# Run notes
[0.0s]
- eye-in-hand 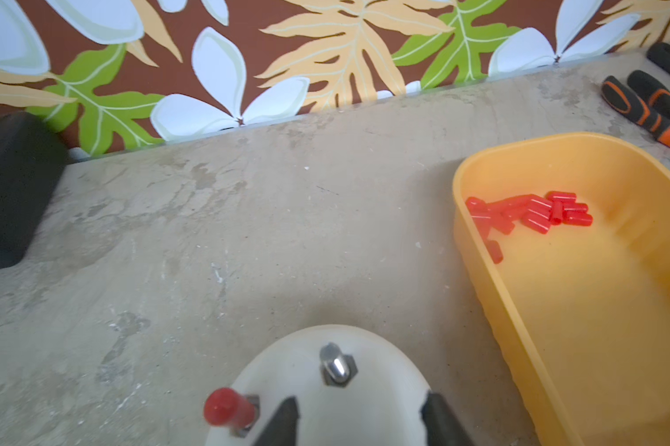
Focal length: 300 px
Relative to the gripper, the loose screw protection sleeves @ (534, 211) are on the right.
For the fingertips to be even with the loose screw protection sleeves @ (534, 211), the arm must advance 8.1 inches.
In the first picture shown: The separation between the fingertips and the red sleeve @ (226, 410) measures 1.8 inches.
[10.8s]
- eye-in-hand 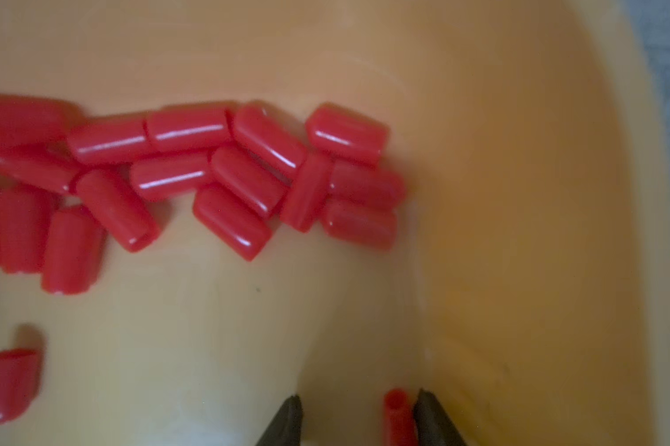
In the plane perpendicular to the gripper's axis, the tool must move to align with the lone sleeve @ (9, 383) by 3.8 inches left and 0.8 inches up.
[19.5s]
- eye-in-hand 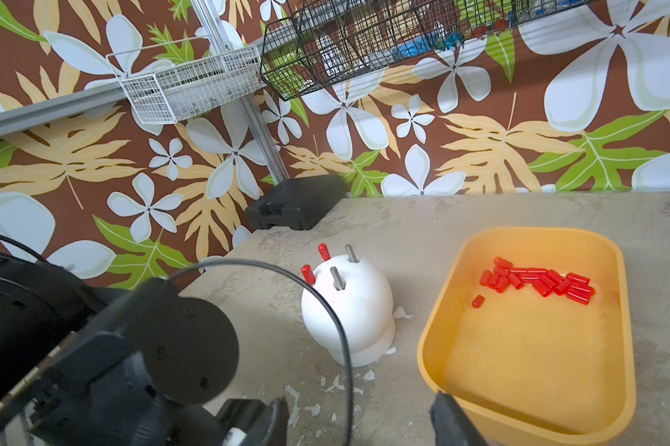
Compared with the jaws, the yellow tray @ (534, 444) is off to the right.
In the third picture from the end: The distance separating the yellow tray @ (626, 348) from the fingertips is 9.2 inches.
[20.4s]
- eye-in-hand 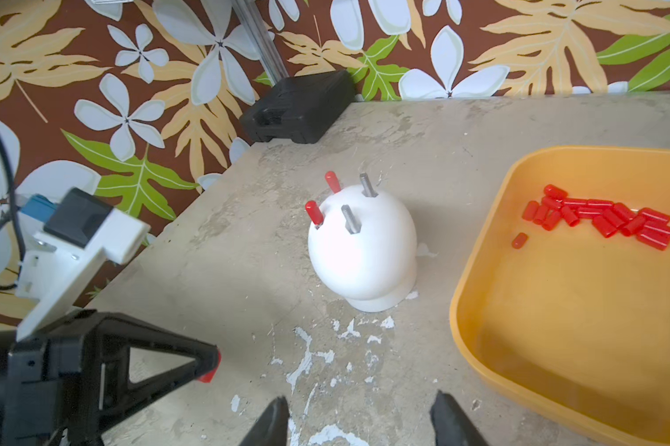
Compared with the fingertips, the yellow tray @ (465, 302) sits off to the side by 3.5 inches right.
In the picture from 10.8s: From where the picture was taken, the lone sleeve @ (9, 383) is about 3.2 inches away.
